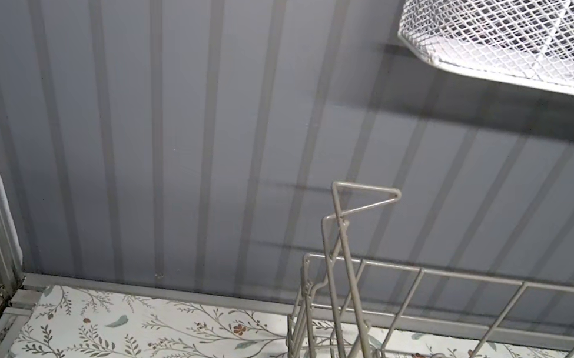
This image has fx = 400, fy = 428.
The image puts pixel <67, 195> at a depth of 47.1 centimeters.
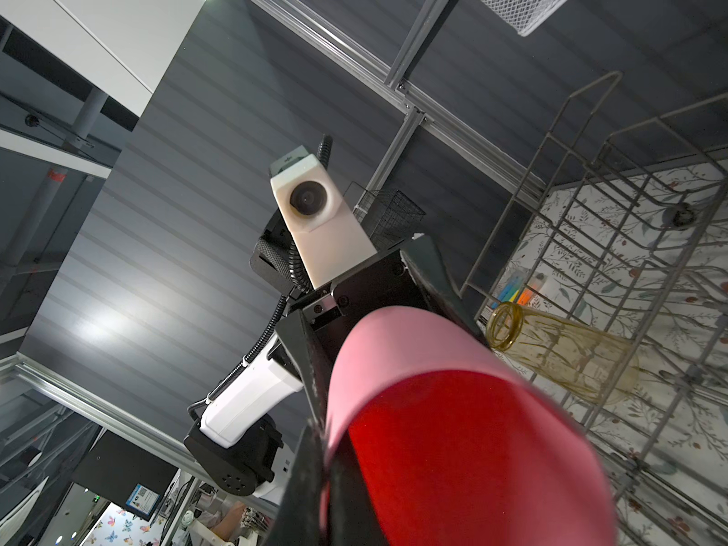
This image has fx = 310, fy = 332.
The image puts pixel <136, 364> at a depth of 70.9 centimeters.
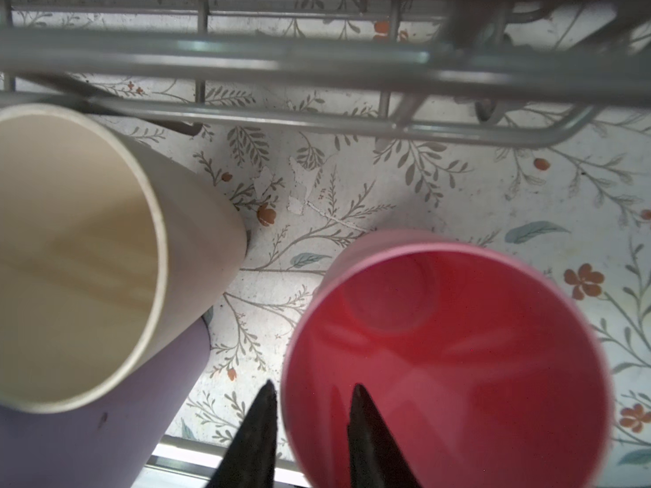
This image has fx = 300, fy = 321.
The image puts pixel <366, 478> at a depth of 7.4 centimeters.
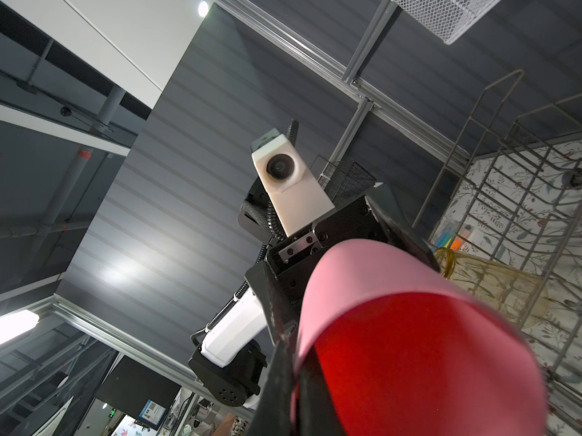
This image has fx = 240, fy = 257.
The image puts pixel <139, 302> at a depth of 78.9 centimeters.
